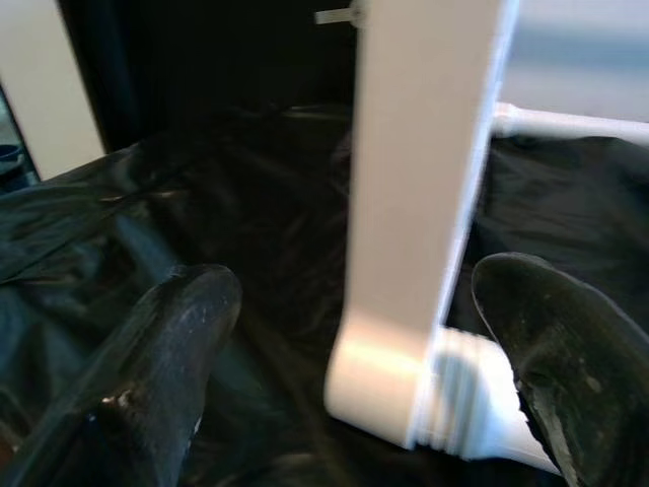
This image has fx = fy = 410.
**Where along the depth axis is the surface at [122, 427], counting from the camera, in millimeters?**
The surface at [122, 427] sits 58 millimeters from the camera.

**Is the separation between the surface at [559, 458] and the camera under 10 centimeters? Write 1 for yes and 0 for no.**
1

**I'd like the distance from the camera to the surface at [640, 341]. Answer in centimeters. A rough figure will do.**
The depth of the surface at [640, 341] is 6 centimeters.

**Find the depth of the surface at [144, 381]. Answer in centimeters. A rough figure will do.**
The z-distance from the camera to the surface at [144, 381] is 6 centimeters.

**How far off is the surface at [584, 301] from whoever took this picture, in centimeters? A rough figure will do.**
In this image, the depth of the surface at [584, 301] is roughly 7 centimeters.

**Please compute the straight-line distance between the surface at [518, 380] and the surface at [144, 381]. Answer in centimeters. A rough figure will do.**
Going straight from the surface at [518, 380] to the surface at [144, 381] covers 7 centimeters.

